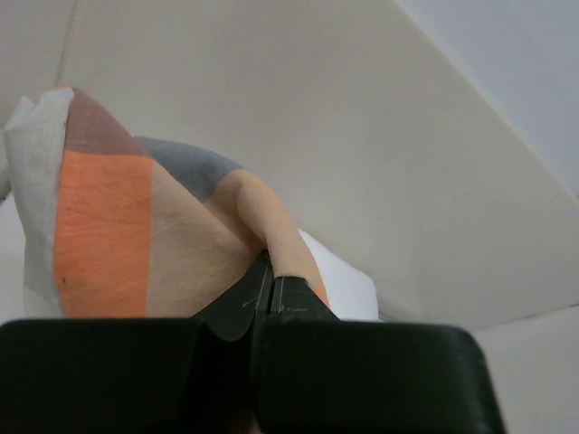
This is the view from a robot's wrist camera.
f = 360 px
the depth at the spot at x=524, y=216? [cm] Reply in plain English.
Relative to the camera, the spot at x=524, y=216 sits at a depth of 63.3 centimeters.
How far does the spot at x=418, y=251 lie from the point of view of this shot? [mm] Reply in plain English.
The distance between the lens and the spot at x=418, y=251 is 754 millimeters.
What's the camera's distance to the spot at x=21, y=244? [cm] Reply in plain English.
The camera is separated from the spot at x=21, y=244 by 52.6 centimeters.
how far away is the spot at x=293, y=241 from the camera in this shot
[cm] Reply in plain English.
Seen from the camera, the spot at x=293, y=241 lies at a depth of 12.7 centimeters.
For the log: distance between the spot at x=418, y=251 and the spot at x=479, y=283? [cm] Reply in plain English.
The spot at x=418, y=251 and the spot at x=479, y=283 sit about 21.1 centimeters from each other.
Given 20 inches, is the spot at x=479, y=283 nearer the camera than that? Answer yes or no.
no
